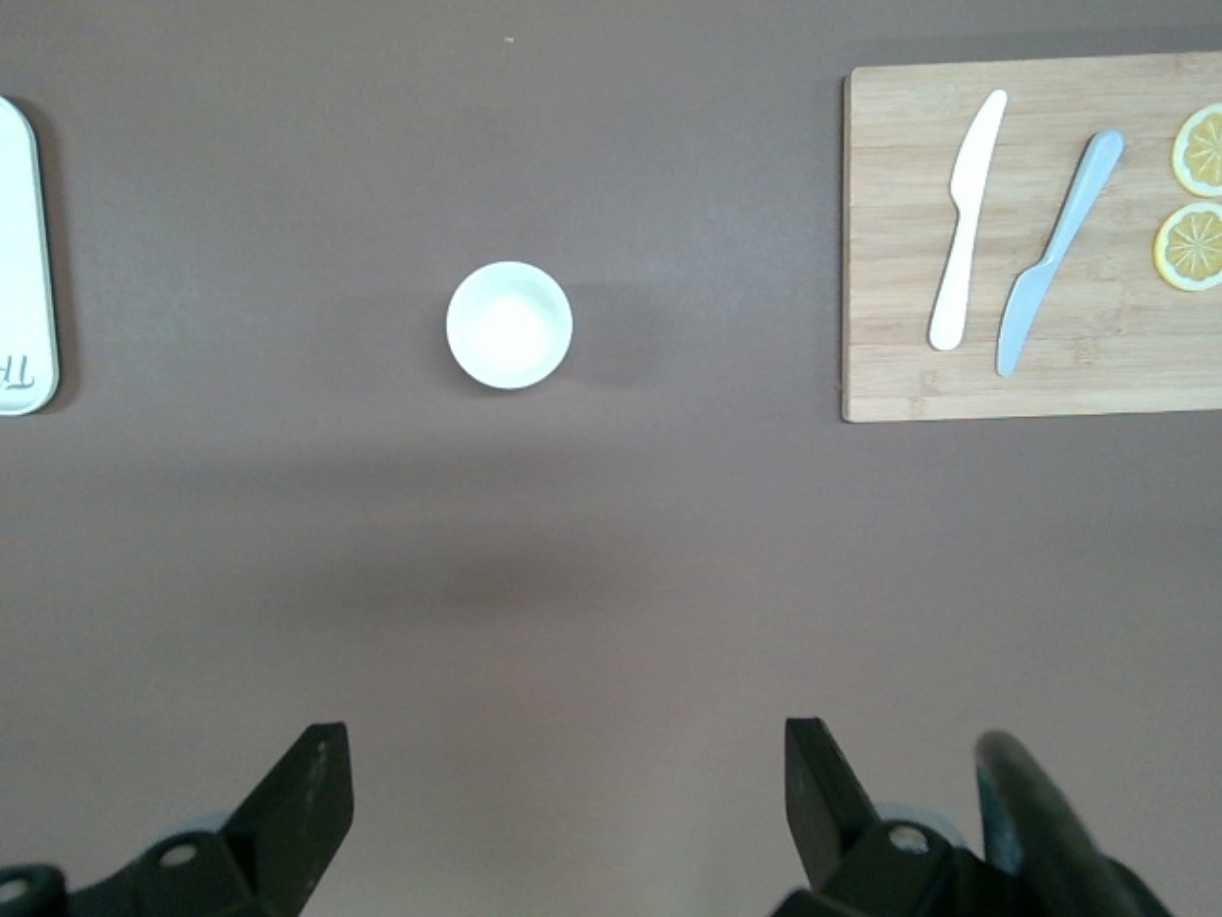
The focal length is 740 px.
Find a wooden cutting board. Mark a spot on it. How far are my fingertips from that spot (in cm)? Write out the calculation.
Where the fingertips would meet: at (566, 730), depth ≈ 16.4 cm
Wooden cutting board: at (1121, 342), depth ≈ 51.6 cm
Forward = object depth − fingertip depth = 51.6 − 16.4 = 35.2 cm
Right of the fingertips ≈ 36.8 cm
Down from the fingertips ≈ -14.3 cm
Total distance = √(forward² + right² + down²) = √(35.2² + 36.8² + (-14.3)²) = 52.9 cm
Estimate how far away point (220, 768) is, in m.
0.58
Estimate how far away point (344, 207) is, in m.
0.52
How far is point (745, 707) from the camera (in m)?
0.57
